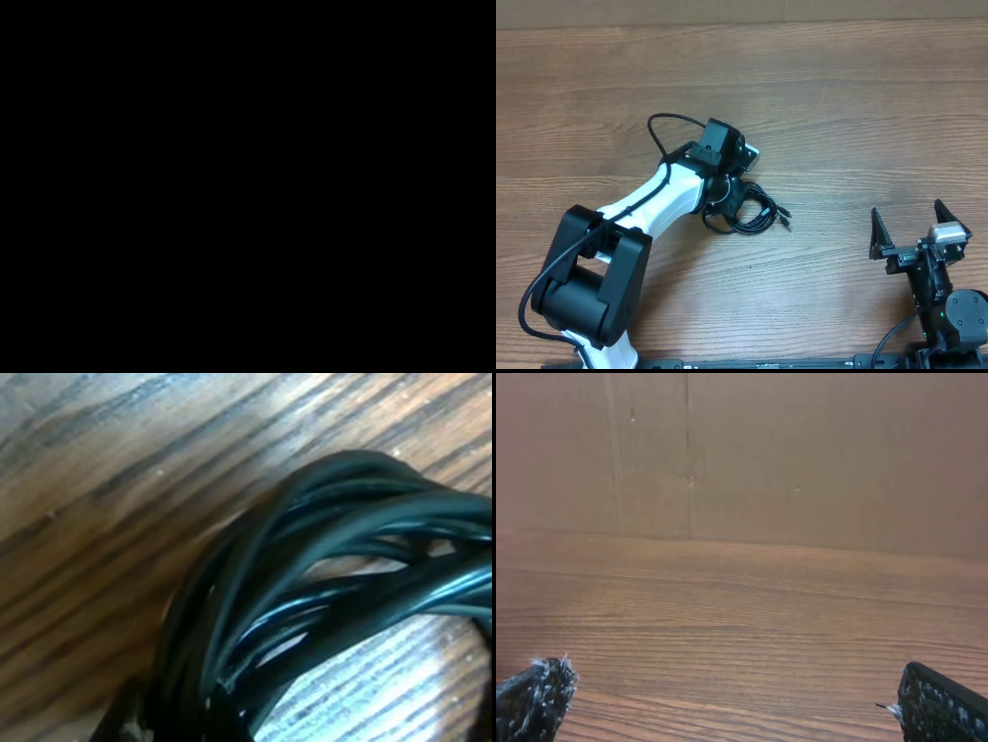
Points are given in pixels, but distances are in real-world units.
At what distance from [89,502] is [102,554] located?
0.010m

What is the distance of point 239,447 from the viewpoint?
10.1 cm

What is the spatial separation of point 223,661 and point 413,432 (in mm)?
59

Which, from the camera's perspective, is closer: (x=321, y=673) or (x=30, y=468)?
(x=30, y=468)

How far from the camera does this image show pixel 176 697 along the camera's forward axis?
88mm

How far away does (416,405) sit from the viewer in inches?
4.22

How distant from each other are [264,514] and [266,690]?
3.3cm

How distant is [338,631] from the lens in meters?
0.103

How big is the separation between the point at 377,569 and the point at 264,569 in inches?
1.09

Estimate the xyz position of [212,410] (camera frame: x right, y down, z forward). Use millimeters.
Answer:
(-6, -28, 99)

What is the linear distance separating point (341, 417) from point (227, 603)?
43mm

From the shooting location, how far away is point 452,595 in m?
0.103

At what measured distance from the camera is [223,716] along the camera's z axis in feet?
0.257

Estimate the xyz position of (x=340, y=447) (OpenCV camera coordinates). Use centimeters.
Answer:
(1.8, -2.2, 10.6)

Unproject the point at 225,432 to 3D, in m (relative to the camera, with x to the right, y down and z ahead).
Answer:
(-0.004, -0.024, 0.100)

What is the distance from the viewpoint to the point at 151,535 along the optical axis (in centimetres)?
10.1

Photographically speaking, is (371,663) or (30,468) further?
(371,663)

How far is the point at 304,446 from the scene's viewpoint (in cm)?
10.4

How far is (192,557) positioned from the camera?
10.4 cm

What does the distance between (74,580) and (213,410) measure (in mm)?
42
